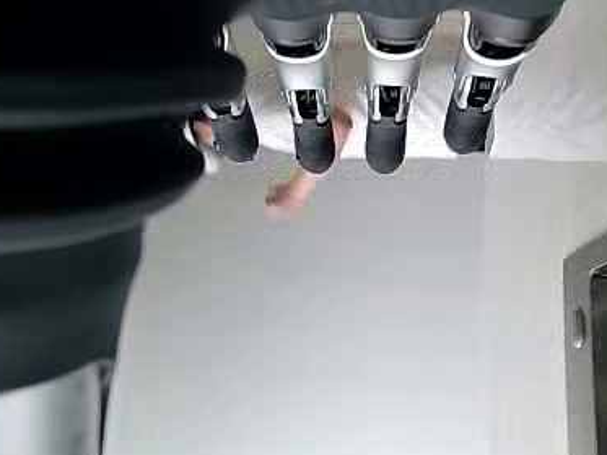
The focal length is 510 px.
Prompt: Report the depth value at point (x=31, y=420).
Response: 6.9 cm

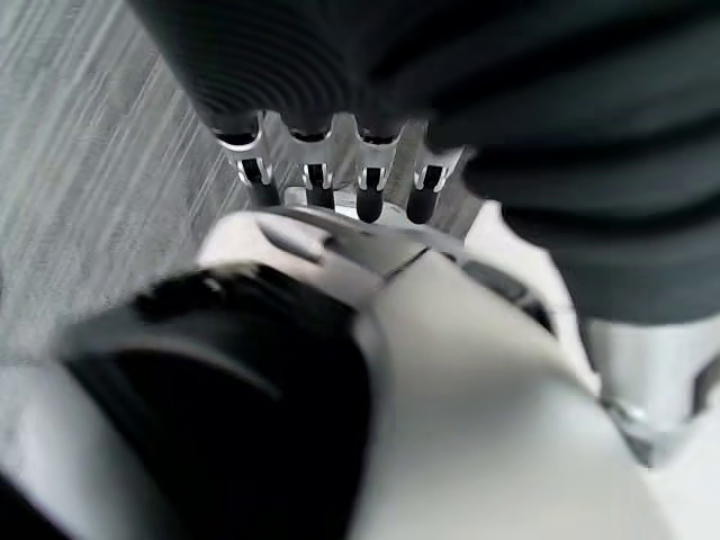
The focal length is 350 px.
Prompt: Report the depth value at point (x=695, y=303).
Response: 8.3 cm

